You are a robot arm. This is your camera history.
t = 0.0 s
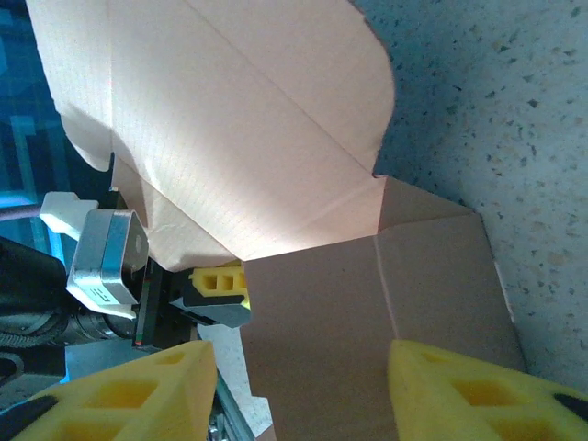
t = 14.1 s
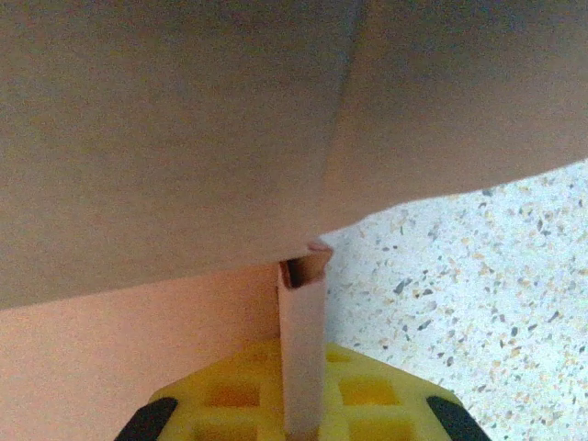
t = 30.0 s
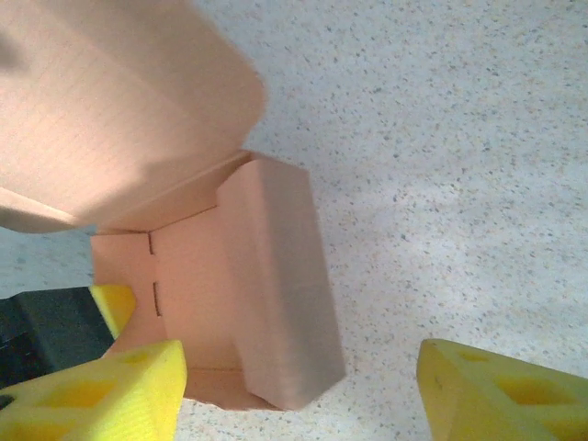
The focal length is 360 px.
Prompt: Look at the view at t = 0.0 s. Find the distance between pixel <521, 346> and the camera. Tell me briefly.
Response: 11.4 cm, roughly.

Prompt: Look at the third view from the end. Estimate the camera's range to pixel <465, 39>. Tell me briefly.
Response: Approximately 11.9 cm.

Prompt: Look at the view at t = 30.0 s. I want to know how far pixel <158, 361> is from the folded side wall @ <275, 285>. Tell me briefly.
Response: Approximately 7.2 cm.

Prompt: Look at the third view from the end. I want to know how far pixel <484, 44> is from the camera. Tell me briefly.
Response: Estimated at 11.3 cm.

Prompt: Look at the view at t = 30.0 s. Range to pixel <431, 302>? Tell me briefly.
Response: The camera is 27.4 cm from pixel <431, 302>.

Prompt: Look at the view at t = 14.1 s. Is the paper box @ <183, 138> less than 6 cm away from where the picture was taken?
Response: No.

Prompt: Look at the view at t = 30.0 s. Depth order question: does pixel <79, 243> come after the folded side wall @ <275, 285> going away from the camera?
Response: Yes.

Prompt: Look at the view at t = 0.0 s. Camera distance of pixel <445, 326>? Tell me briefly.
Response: Around 10.2 cm.

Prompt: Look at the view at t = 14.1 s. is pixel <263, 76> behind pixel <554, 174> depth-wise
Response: No.

